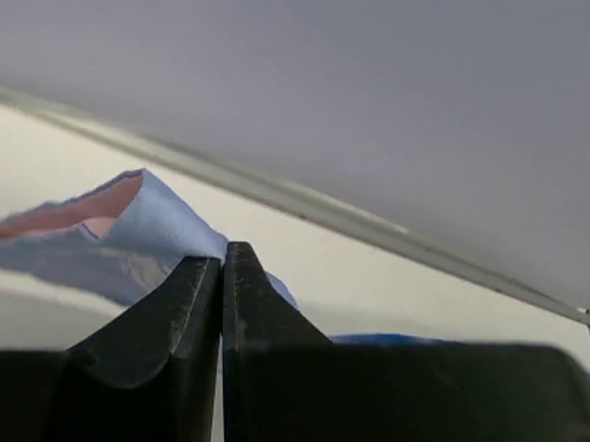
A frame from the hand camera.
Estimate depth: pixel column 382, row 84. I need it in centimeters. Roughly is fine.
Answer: Around 61 centimeters.
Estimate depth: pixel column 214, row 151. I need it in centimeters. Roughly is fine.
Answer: Around 73 centimeters.
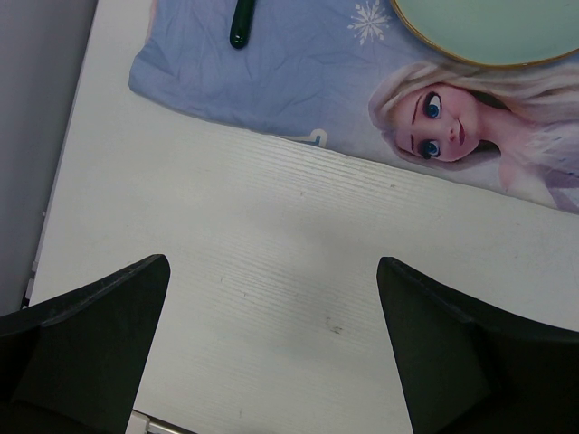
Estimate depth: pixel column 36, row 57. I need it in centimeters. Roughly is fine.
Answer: Around 32 centimeters.
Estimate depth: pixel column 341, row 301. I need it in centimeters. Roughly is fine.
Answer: Around 30 centimeters.
